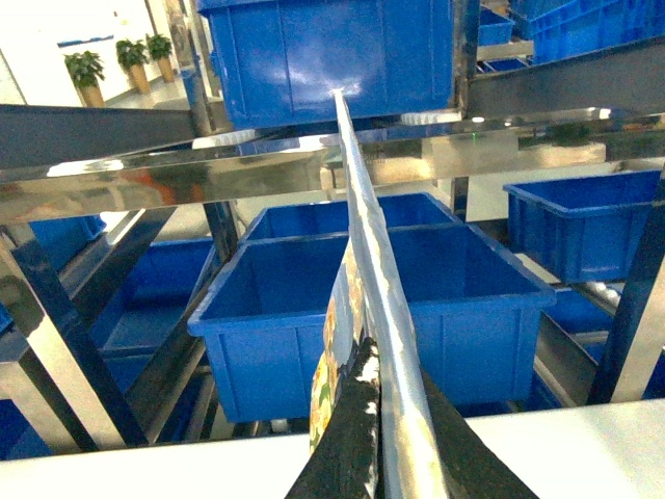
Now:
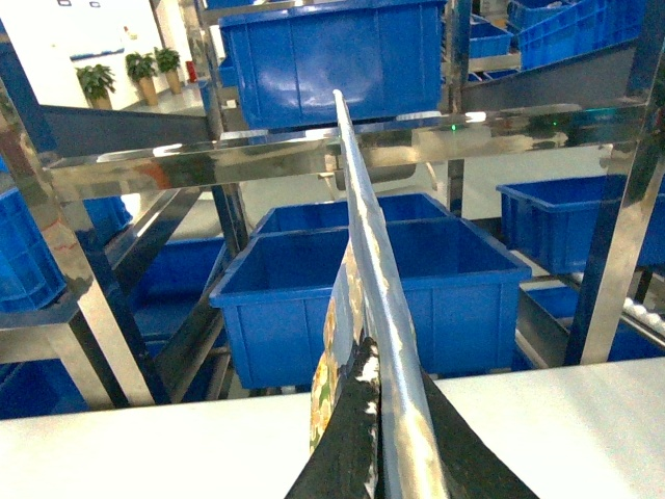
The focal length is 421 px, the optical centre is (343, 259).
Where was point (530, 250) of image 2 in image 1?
[540, 254]
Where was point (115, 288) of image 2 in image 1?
[73, 318]
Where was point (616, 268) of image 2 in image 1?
[661, 300]
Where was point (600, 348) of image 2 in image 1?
[635, 384]
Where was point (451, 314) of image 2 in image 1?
[463, 342]
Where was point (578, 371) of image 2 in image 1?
[609, 410]
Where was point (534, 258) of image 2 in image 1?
[545, 264]
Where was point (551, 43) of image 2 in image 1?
[570, 31]
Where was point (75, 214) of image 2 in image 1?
[17, 237]
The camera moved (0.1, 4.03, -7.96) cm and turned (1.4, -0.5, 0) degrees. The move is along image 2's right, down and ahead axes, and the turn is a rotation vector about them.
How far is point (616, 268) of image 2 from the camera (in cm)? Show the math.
Same point in image 1: (661, 300)
Lens distortion: small
Without the rotation = (661, 300) rotated by (-1.4, 0.5, 0) degrees = (668, 311)
Disparity in x = 668 - 616 = 52 px
Pixels from centre = 668 - 343 = 325 px
Depth = (focal length × move right - pixels from centre × move ahead) / disparity = (421 × 0.1 - 325 × (-7.96)) / 52 = (42.1 - (-2587)) / 52 = 2629.1 / 52 = 50.6 cm
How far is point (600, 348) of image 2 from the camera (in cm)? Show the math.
Same point in image 1: (635, 384)
Lens distortion: small
Without the rotation = (635, 384) rotated by (-1.4, 0.5, 0) degrees = (643, 396)
Disparity in y = 396 - 348 = 48 px
Pixels from centre = 396 - 259 = 137 px
Depth = (focal length × move down - pixels from centre × move ahead) / disparity = (421 × 4.03 - 137 × (-7.96)) / 48 = (1696.63 - (-1090.52)) / 48 = 2787.15 / 48 = 58.1 cm
